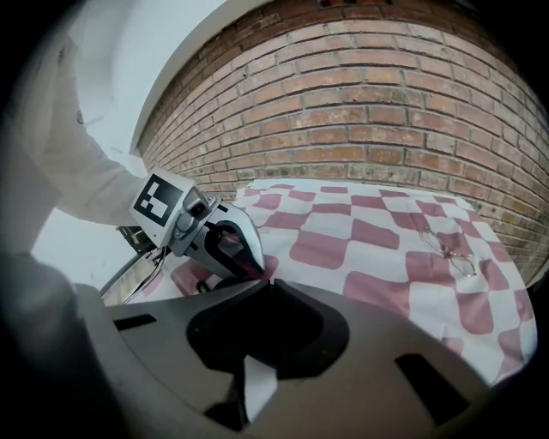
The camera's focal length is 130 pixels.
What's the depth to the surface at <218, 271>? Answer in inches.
6.2

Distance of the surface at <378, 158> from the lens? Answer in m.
0.310

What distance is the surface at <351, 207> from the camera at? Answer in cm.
27.6

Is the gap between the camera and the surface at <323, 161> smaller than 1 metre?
yes

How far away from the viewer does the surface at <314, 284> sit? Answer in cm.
15.4

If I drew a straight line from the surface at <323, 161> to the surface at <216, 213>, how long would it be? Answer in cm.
38.3

